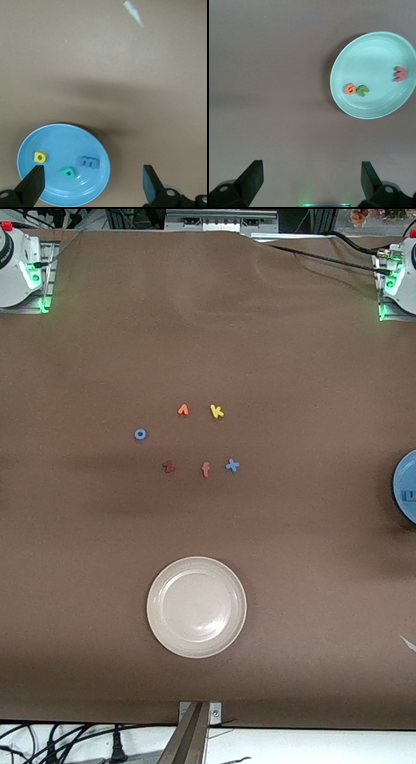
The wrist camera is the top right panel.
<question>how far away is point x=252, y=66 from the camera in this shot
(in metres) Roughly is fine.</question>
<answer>0.37</answer>
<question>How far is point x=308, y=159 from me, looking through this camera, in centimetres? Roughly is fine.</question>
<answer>49</answer>
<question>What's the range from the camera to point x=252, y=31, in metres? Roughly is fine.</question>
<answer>0.34</answer>
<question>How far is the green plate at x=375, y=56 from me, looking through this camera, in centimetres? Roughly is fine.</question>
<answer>36</answer>
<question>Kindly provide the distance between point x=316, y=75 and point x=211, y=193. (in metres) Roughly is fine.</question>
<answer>0.31</answer>
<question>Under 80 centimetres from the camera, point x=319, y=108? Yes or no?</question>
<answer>yes</answer>
